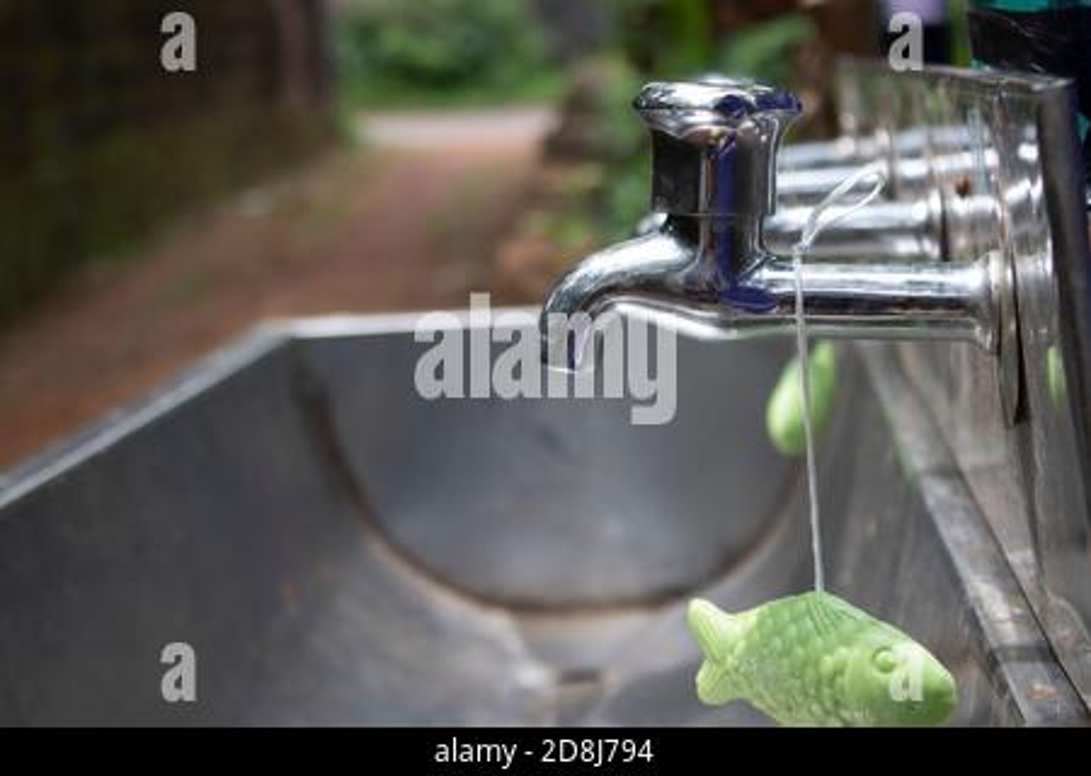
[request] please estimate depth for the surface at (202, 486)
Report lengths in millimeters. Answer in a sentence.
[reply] As far as I can tell, the surface at (202, 486) is 1031 mm from the camera.
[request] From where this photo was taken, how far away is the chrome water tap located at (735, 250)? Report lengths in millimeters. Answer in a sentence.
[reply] The image puts the chrome water tap located at (735, 250) at a depth of 740 mm.
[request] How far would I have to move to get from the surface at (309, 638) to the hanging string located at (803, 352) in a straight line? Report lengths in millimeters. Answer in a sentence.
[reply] The estimated distance from the hanging string located at (803, 352) to the surface at (309, 638) is 376 mm.
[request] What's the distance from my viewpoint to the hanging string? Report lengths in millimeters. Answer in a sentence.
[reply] Looking through the camera, the hanging string is about 738 mm away.
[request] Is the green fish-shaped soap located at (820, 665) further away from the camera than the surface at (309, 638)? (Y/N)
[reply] N
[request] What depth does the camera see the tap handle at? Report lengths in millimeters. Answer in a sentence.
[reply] From the viewpoint of this photo, the tap handle is 715 mm away.
